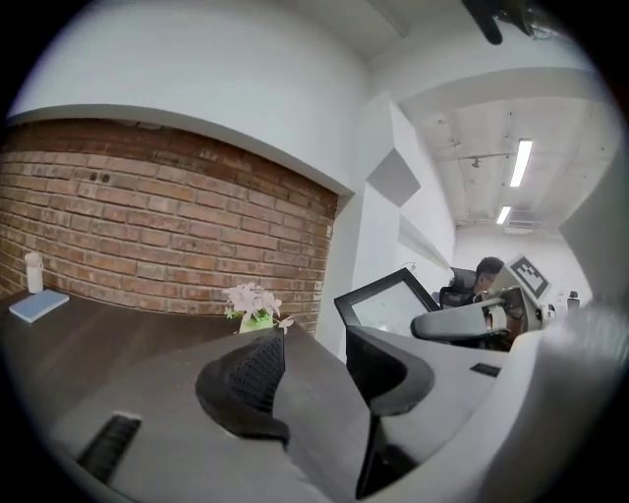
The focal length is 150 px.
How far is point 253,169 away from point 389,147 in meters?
0.643

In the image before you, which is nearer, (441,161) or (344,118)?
(344,118)

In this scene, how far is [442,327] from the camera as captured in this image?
0.350 ft

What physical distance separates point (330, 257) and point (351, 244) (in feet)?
0.508

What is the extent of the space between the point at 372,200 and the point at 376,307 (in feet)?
2.388

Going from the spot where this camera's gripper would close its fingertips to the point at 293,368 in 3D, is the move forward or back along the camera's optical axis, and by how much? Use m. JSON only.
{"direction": "forward", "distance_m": 0.224}

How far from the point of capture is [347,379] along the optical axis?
12.36 inches

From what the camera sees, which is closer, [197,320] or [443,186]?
[197,320]

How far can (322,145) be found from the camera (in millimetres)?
597

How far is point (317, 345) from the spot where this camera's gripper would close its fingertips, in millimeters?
455

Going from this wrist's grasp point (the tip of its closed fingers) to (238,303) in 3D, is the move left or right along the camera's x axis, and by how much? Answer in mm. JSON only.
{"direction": "left", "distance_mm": 222}

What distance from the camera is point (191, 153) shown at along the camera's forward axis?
0.405 meters

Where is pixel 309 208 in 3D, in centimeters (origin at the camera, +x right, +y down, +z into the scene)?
(-3.0, -22.5, 74.1)

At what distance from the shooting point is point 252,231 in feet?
1.922

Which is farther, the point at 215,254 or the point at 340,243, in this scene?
the point at 340,243

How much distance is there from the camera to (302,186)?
706 millimetres

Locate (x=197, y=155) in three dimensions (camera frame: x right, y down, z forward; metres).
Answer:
(-0.454, -0.374, 0.420)

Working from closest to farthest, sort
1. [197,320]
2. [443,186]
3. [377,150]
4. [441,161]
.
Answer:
1. [197,320]
2. [377,150]
3. [441,161]
4. [443,186]

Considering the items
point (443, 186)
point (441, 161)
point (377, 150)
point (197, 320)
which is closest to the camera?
point (197, 320)

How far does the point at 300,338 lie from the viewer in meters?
0.497

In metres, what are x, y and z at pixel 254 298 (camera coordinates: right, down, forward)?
(-0.176, 0.133, 0.402)

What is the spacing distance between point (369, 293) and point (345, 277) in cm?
57.3

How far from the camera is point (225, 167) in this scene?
49.3 cm

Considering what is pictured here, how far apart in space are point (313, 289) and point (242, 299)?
45.1 centimetres

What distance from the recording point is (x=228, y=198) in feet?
1.699

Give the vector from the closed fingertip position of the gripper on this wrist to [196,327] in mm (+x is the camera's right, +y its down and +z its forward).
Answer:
(-406, 199, 277)

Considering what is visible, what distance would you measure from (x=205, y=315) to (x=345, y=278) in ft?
2.084
